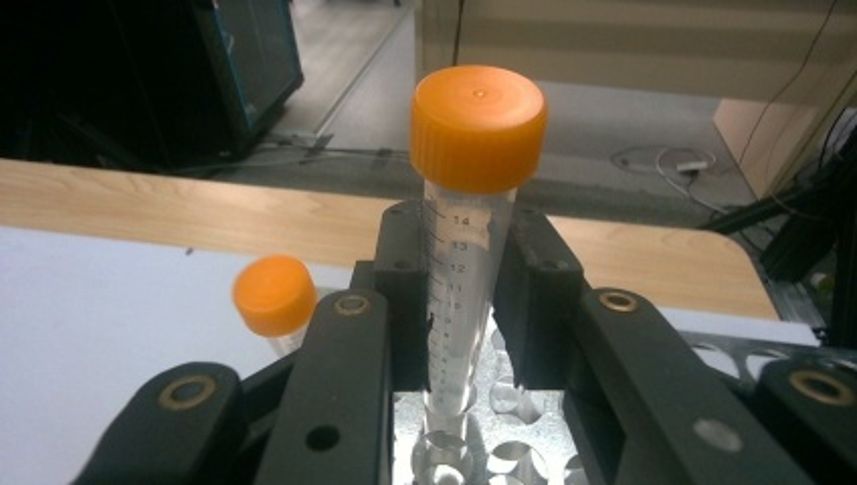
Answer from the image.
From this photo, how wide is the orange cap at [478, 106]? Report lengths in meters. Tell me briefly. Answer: 0.018 m
